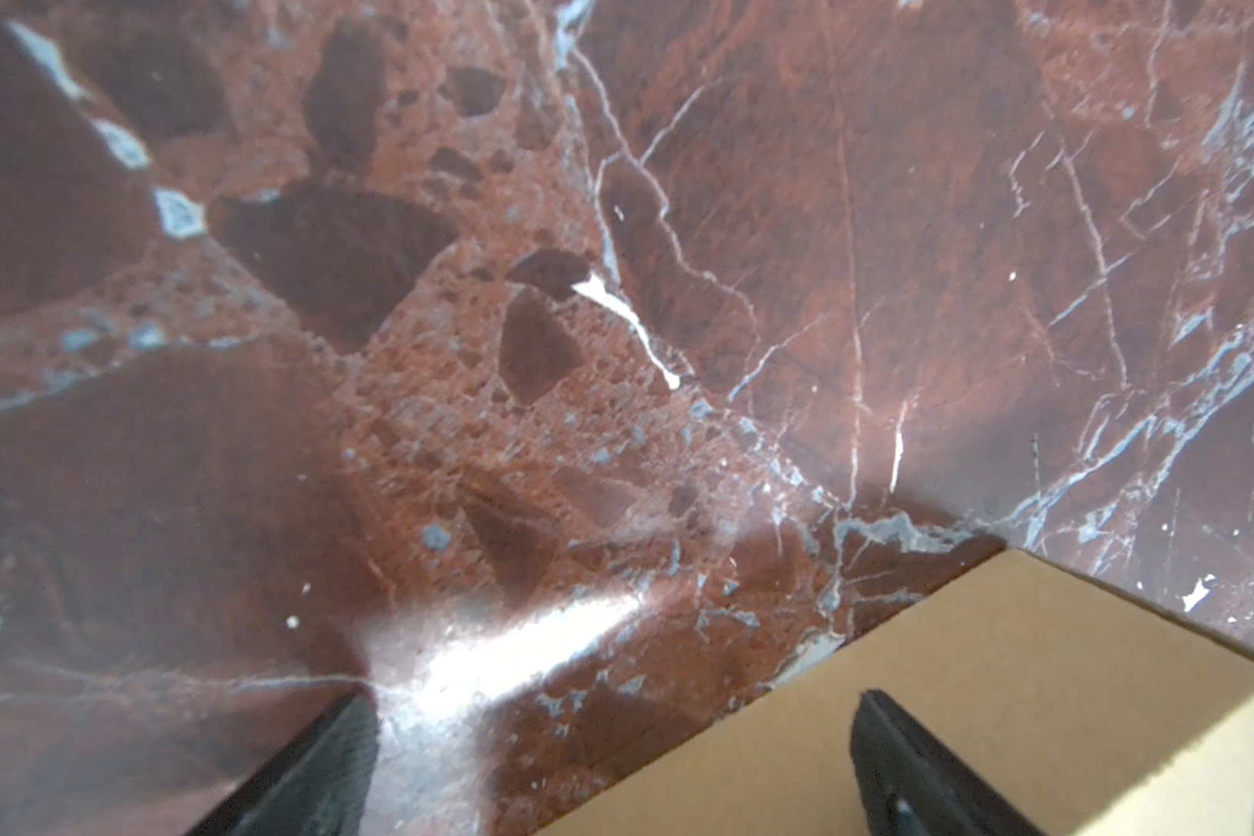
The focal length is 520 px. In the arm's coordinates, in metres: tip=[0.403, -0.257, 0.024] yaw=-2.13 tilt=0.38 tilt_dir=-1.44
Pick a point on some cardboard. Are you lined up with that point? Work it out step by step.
Cardboard: pixel (1126, 723)
Where the gripper would land: (585, 667)
Error right in the picture: about 0.089 m
Error up in the picture: about 0.001 m
Picture right, in the arm's axes = (cos(yaw), sin(yaw)) = (cos(-2.13), sin(-2.13)) = (-0.531, -0.848)
Picture up, in the arm's axes = (-sin(yaw), cos(yaw)) = (0.848, -0.531)
Move = error right * picture right + error up * picture up = 0.089 * (-0.531, -0.848) + 0.001 * (0.848, -0.531) = (-0.046, -0.076) m
Goal = tip + move = (0.403, -0.257) + (-0.046, -0.076) = (0.357, -0.333) m
Length of the move = sqrt((-0.046)^2 + (-0.076)^2) = 0.089 m
Lined up (within 0.02 m)? 0.089 >= 0.02, so no
